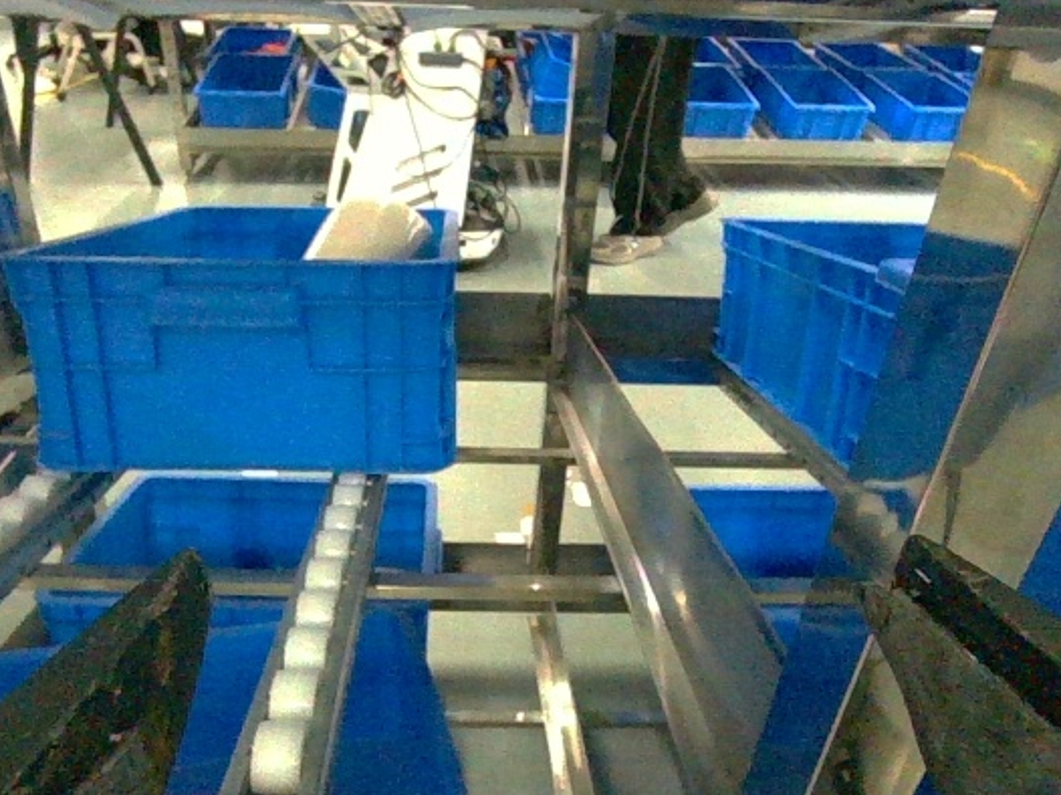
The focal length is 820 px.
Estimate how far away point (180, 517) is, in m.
1.119
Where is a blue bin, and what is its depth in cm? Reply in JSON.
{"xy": [245, 523], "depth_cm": 112.9}
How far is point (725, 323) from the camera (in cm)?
97.4
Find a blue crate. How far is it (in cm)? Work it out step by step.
Position in the image: (190, 346)
Opposite edges: (28, 337), (452, 340)
Size in pixels = sqrt((452 - 28)^2 + (340 - 337)^2) = 424 px
Actual size: about 30.8 cm
Distance from the camera = focal length * actual size / size in pixels = 820 * 30.8 / 424 = 59.6 cm
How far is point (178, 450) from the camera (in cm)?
61.0
